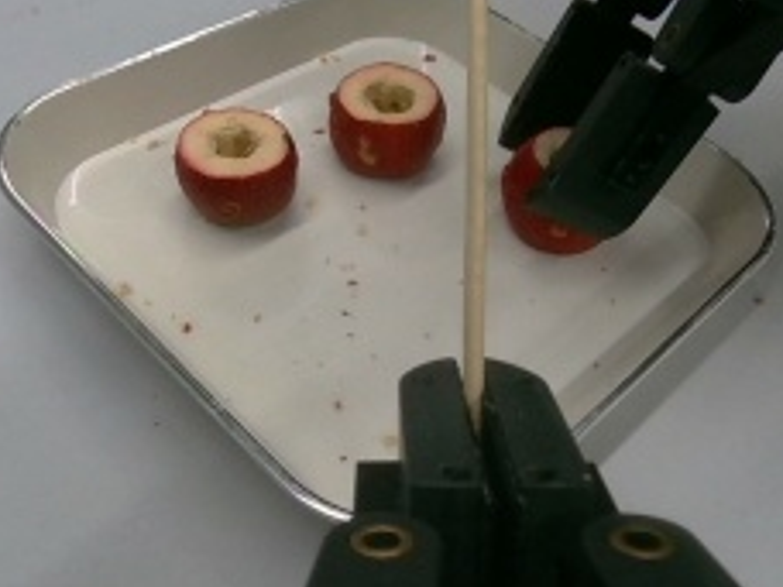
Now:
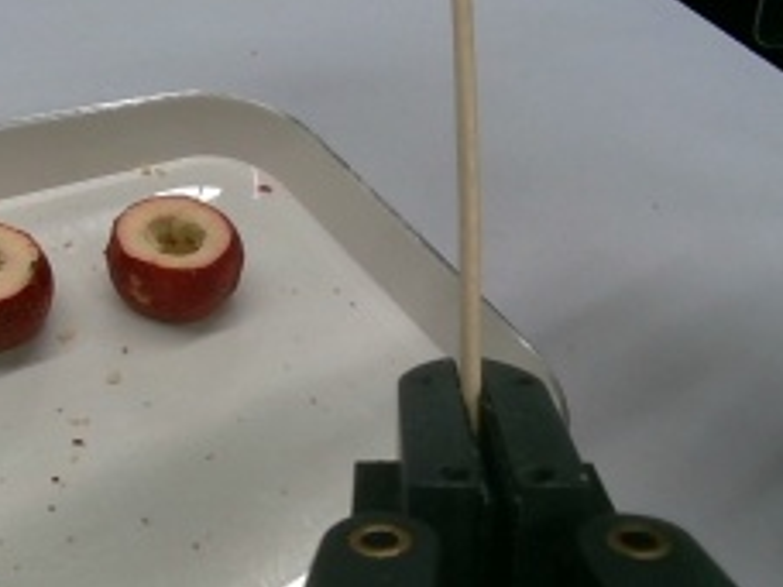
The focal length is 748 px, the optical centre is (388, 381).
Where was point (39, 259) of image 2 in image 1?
[285, 133]
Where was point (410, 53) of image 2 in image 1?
out of view
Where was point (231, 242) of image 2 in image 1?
[437, 96]
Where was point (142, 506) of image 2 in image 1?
[420, 326]
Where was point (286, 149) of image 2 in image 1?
[445, 15]
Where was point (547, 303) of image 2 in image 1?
hidden
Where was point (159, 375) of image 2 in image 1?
[398, 224]
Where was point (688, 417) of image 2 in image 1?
out of view
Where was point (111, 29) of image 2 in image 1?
out of view
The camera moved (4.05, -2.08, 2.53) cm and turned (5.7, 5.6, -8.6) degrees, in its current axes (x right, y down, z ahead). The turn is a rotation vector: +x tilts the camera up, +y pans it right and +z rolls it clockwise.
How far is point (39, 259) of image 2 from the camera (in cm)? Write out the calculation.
Same point in image 1: (285, 133)
Lens distortion: small
Without the rotation = (285, 133) rotated by (-5.7, -5.6, 8.6) degrees = (246, 192)
Parallax in x = 246 - 39 = 207 px
Pixels from centre = 246 - 388 = -142 px
Depth = (focal length · move right - pixels from centre · move ahead) / parallax = (748 · 4.05 - (-142) · 2.53) / 207 = (3029.4 - (-359.26)) / 207 = 3388.66 / 207 = 16.4 cm
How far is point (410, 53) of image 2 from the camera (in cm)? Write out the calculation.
Same point in image 1: out of view, so can't triangulate
Estimated depth ≈ 31.0 cm
